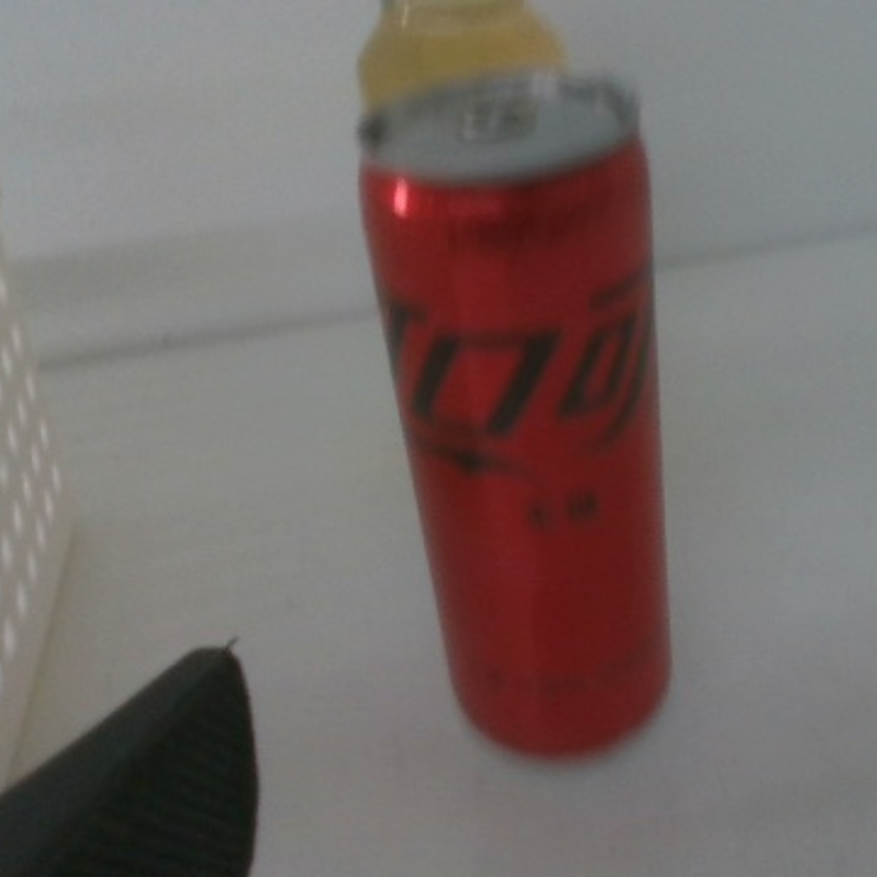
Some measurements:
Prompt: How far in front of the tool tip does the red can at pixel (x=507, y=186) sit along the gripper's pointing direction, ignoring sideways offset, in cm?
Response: About 8.9 cm

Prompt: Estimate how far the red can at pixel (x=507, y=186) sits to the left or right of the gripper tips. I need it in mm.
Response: Left 10 mm

